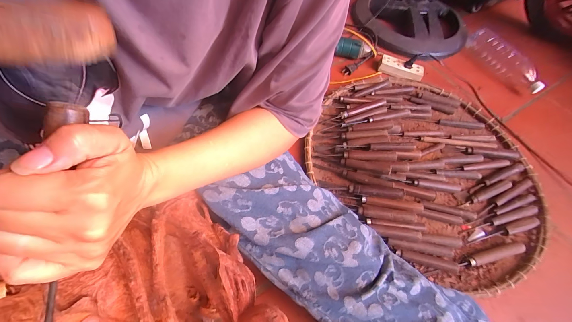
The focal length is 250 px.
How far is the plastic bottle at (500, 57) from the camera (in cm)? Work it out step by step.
Edge pixels: (469, 34), (541, 90)
True span ≈ 27.1 cm
Span in pixels = √((541 − 469)² + (90 − 34)²) = 91 px
Distance = focal length × true span / span in pixels = 250 × 27.1 / 91 = 74.5 cm
